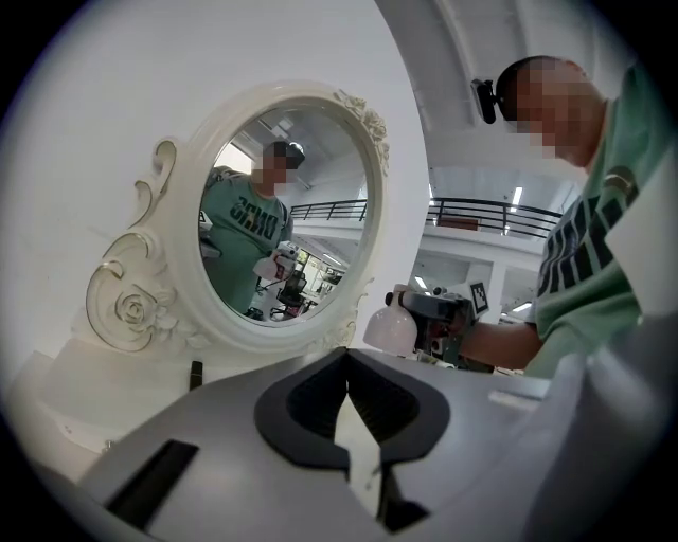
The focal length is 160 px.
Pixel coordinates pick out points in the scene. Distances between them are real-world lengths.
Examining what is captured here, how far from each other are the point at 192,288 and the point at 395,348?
31.1cm

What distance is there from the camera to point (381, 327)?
23.2 cm

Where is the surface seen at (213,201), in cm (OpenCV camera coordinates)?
(-20.8, -11.3, 20.9)

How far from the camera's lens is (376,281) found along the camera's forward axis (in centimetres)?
59.9

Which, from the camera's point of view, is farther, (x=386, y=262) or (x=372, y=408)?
(x=386, y=262)

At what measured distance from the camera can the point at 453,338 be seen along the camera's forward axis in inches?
9.06

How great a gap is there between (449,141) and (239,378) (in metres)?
5.579

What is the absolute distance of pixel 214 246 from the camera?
0.230m

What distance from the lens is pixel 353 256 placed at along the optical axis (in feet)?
1.763

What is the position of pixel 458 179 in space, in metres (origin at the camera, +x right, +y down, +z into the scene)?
(3.582, -2.793, 3.865)

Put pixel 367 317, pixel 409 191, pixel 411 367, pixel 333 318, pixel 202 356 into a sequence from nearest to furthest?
pixel 411 367
pixel 202 356
pixel 333 318
pixel 367 317
pixel 409 191

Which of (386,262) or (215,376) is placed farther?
(386,262)

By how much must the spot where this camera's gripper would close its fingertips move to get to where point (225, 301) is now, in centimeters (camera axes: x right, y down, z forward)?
(-22.3, 0.4, 14.7)

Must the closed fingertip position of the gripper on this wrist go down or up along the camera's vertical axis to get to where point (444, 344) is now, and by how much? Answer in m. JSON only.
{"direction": "down", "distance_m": 0.075}

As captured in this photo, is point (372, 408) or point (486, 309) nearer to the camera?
point (372, 408)

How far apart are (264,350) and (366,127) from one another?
62.5 centimetres

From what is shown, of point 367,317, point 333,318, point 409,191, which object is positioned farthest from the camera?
point 409,191

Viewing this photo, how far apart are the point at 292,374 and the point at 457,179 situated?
234.09 inches

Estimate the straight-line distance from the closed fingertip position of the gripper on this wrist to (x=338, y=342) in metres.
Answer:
0.437

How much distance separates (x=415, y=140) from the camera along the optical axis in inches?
27.97

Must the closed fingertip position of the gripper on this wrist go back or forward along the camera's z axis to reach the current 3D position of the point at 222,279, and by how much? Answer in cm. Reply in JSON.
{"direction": "forward", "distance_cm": 14.2}

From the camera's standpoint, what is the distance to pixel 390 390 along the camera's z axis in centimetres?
6.3

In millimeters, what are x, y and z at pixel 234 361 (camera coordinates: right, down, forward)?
(-212, 182, 260)

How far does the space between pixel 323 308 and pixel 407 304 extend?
283 mm

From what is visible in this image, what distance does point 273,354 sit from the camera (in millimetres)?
323

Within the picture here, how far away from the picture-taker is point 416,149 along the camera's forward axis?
0.740 m

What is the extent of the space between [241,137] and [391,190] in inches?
19.46
